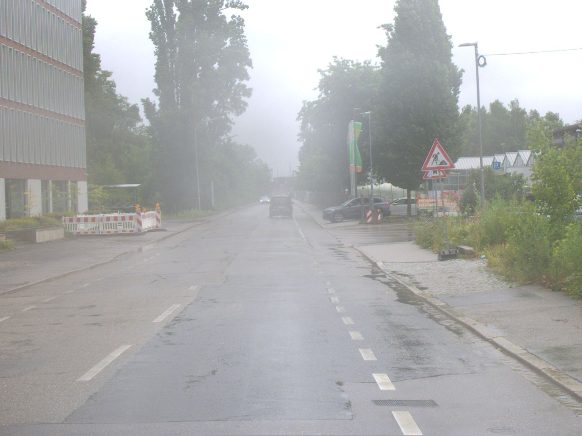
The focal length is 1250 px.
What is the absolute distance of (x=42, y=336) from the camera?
1619 centimetres

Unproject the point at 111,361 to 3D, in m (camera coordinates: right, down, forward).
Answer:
(-1.84, 1.46, 12.83)

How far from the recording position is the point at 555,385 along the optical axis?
36.0 feet

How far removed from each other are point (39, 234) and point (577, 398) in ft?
159

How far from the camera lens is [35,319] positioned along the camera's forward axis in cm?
1938

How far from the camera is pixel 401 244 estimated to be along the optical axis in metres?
42.9

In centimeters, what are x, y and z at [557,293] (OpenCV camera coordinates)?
(422, 119, 1976)

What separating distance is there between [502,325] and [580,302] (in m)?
2.91

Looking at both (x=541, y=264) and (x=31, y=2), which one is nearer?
(x=541, y=264)

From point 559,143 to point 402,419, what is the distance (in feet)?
49.1

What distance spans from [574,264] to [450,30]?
53839 millimetres

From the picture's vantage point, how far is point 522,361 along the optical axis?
12759 mm

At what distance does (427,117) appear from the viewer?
71.5 metres

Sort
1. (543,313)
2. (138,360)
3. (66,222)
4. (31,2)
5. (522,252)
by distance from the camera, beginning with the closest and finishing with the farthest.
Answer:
(138,360) → (543,313) → (522,252) → (66,222) → (31,2)

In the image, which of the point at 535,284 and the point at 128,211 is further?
the point at 128,211

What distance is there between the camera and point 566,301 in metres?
18.4

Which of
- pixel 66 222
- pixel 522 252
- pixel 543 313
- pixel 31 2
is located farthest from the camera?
pixel 31 2

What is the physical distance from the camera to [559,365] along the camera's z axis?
1168 centimetres

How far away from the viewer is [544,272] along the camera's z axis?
21432mm

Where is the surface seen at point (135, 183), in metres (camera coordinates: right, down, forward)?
(-8.01, -1.77, 64.48)

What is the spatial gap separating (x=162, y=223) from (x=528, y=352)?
2217 inches

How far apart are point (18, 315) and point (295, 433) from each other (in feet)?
39.7

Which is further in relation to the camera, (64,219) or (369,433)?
(64,219)
